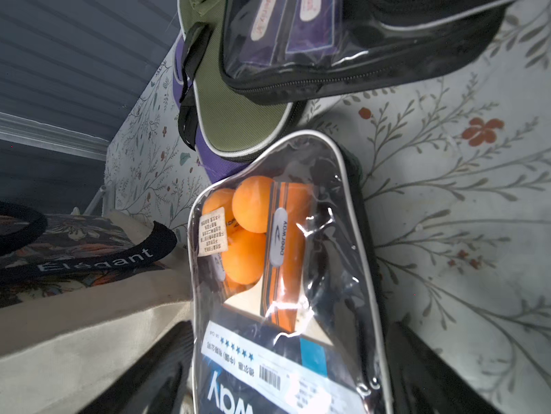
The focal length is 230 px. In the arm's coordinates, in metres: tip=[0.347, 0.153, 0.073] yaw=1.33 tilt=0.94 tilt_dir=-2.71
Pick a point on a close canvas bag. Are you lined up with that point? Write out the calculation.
Close canvas bag: at (60, 335)
Spot straight below the gripper: (334, 321)
Error right in the image ~ -0.164 m
Error up in the image ~ -0.021 m
Image right, in the arm's axes = (cos(yaw), sin(yaw)) = (cos(1.33), sin(1.33)) = (0.238, 0.971)
Image up, in the arm's axes = (-sin(yaw), cos(yaw)) = (-0.971, 0.238)
Move = error right * image right + error up * image up = -0.164 * (0.238, 0.971) + (-0.021) * (-0.971, 0.238) = (-0.019, -0.164) m
New position = tip + move = (0.347, 0.153) + (-0.019, -0.164) = (0.328, -0.011) m
Length of the move = sqrt((-0.019)**2 + (-0.164)**2) = 0.165 m
Lined up (within 0.02 m)? 0.165 >= 0.02, so no
